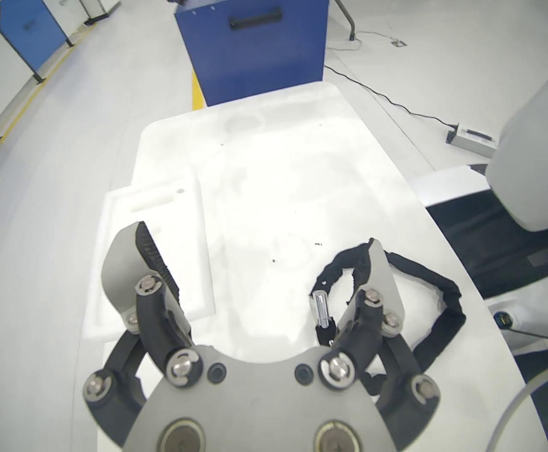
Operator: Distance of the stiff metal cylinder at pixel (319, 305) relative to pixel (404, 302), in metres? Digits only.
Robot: 0.133
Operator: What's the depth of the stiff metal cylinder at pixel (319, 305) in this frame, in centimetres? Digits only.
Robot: 27.5
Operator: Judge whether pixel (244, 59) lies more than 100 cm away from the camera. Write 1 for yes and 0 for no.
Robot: 0
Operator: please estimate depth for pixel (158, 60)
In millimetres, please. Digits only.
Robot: 2277
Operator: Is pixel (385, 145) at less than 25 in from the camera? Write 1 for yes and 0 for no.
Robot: 0
